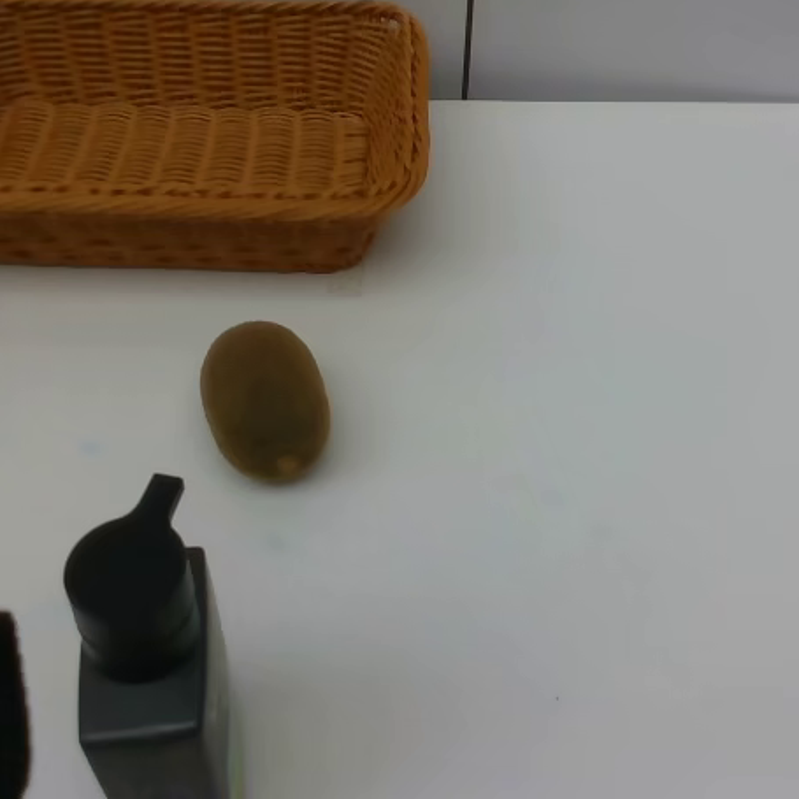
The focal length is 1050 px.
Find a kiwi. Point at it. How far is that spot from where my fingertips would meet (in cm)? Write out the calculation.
Where the fingertips would meet: pixel (426, 657), depth ≈ 12.0 cm
Kiwi: pixel (267, 408), depth ≈ 44.3 cm
Ahead = object depth - fingertip depth = 44.3 - 12.0 = 32.3 cm
Right of the fingertips ≈ -5.4 cm
Down from the fingertips ≈ -2.1 cm
Straight-line distance = √(ahead² + right² + down²) = √(32.3² + (-5.4)² + (-2.1)²) = 32.8 cm
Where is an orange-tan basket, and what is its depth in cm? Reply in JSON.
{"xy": [21, 127], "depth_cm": 65.1}
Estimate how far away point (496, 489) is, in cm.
46.3
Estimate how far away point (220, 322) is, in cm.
53.9
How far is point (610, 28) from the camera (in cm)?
65.2
